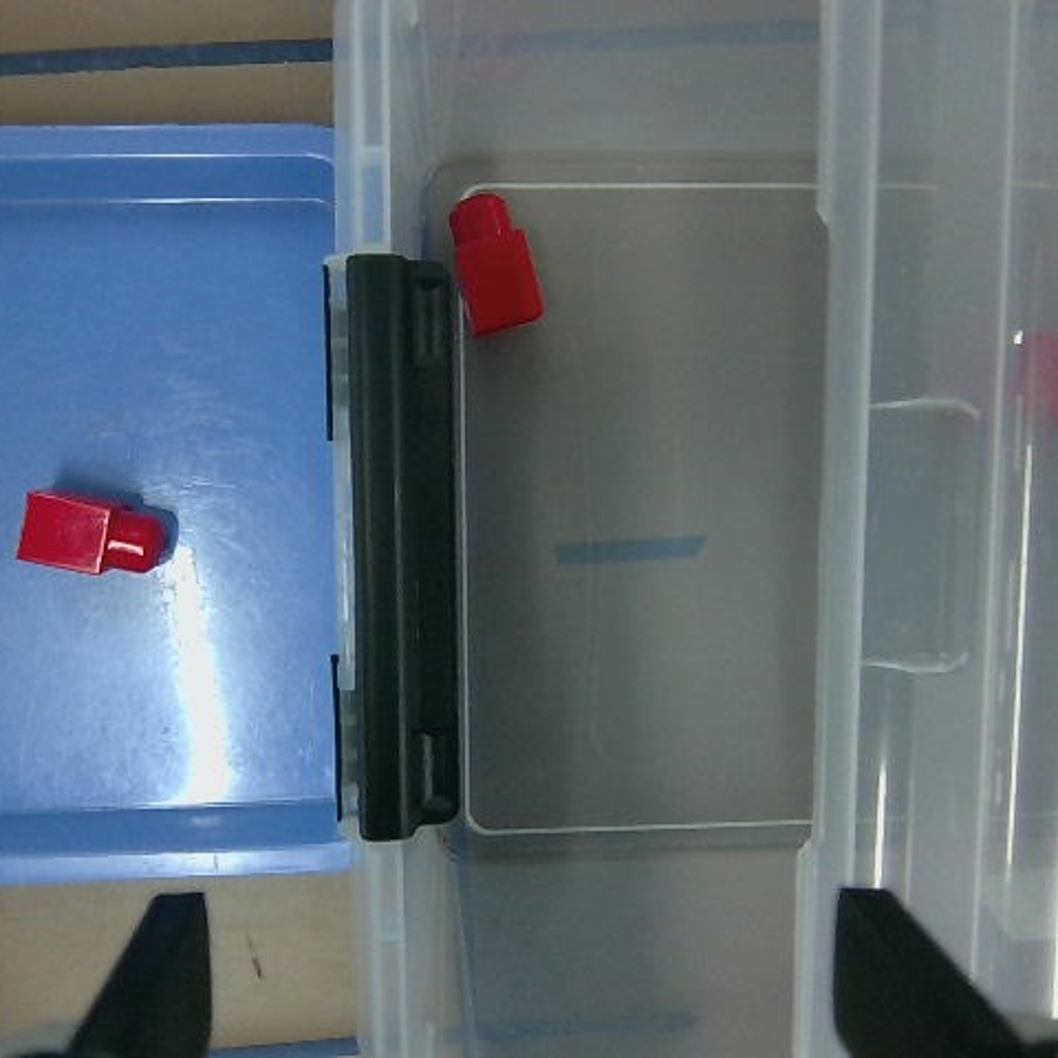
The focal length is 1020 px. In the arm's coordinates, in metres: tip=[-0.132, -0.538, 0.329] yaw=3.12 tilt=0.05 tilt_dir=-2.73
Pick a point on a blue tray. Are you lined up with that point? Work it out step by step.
Blue tray: at (18, 309)
Where the gripper would land: (465, 669)
Offset right in the picture ≈ -0.193 m
Offset up in the picture ≈ 0.135 m
Picture right, in the arm's axes = (cos(yaw), sin(yaw)) = (cos(3.12), sin(3.12)) = (-1.000, 0.022)
Picture up, in the arm's axes = (-sin(yaw), cos(yaw)) = (-0.022, -1.000)
Move = offset right · picture right + offset up · picture up = -0.193 · (-1.000, 0.022) + 0.135 · (-0.022, -1.000) = (0.190, -0.139) m
Target = tip + move = (-0.132, -0.538) + (0.190, -0.139) = (0.058, -0.677) m
Distance to move = √(0.190² + (-0.139)²) = 0.235 m
Lined up (within 0.02 m)? 0.235 ≥ 0.02, so no
